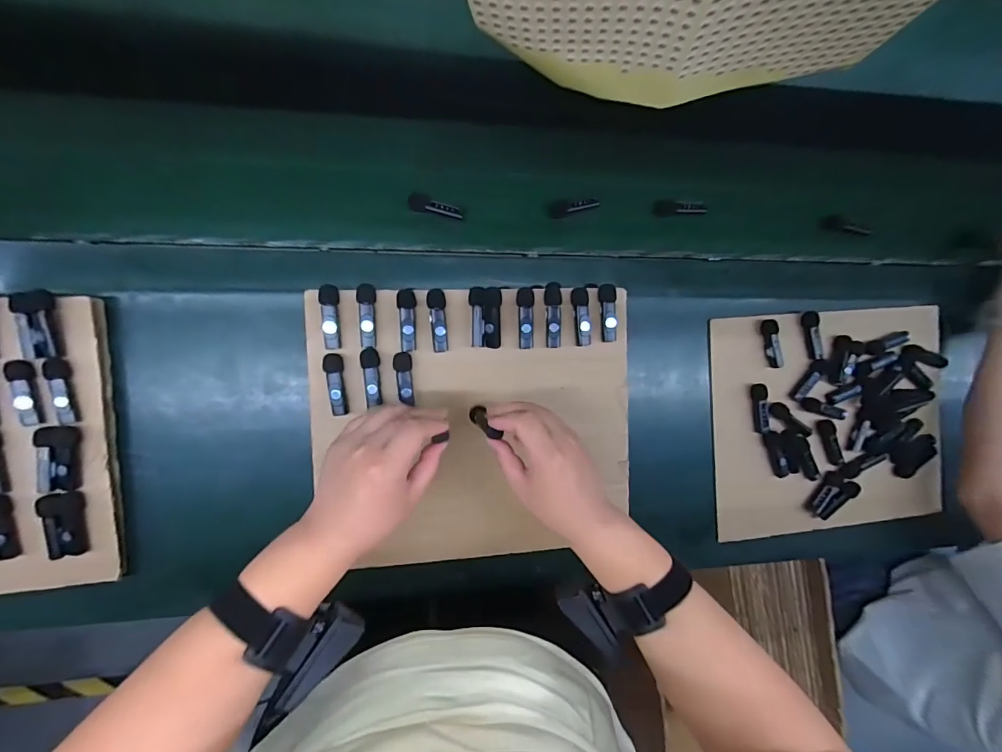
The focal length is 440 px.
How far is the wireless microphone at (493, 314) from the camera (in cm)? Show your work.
Edges: (493, 287), (491, 348)
Physical size across the line of sight ≈ 6.5 cm
Apparent size = √((493 - 491)² + (348 - 287)²) = 61 px
Depth = focal length · physical size / apparent size = 440 · 6.5 / 61 = 46.9 cm
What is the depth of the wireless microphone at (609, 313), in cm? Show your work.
Edges: (606, 283), (609, 342)
Physical size across the line of sight ≈ 6.5 cm
Apparent size = √((609 - 606)² + (342 - 283)²) = 59 px
Depth = focal length · physical size / apparent size = 440 · 6.5 / 59 = 48.5 cm
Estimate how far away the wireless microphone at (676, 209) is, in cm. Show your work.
Edges: (652, 210), (707, 206)
Physical size across the line of sight ≈ 7.1 cm
Apparent size = √((707 - 652)² + (210 - 206)²) = 55 px
Depth = focal length · physical size / apparent size = 440 · 7.1 / 55 = 56.8 cm
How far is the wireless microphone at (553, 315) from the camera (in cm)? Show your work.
Edges: (553, 282), (553, 348)
Physical size across the line of sight ≈ 7.3 cm
Apparent size = 348 - 282 = 66 px
Depth = focal length · physical size / apparent size = 440 · 7.3 / 66 = 48.7 cm
